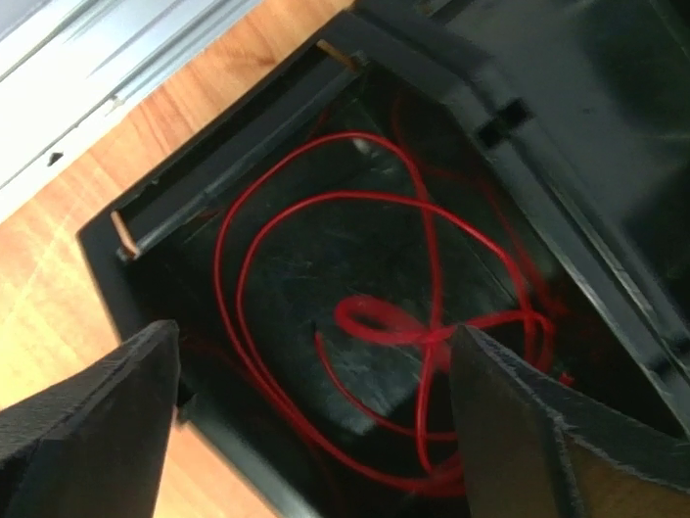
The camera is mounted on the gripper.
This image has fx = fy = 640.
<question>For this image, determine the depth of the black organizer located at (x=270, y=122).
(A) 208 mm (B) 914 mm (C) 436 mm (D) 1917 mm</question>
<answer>A</answer>
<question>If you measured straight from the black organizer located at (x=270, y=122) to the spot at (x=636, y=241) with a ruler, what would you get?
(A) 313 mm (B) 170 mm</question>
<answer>B</answer>
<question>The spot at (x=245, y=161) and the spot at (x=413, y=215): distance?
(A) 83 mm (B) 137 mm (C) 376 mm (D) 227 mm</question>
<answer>A</answer>
